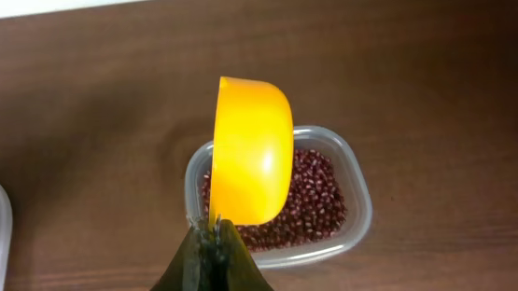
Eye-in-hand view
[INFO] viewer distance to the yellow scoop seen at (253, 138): 0.11 metres
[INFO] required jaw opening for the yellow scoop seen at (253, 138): 0.03 metres
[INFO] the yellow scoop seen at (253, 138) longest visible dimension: 0.06 metres
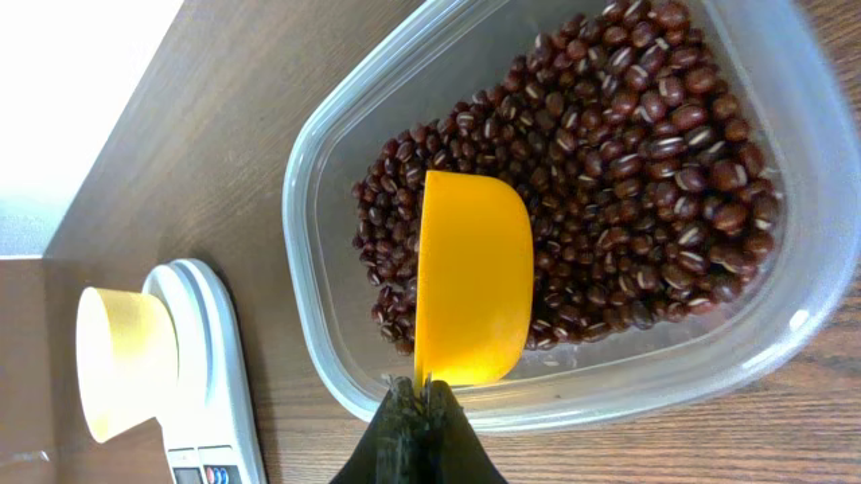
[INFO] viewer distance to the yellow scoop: 0.12 metres
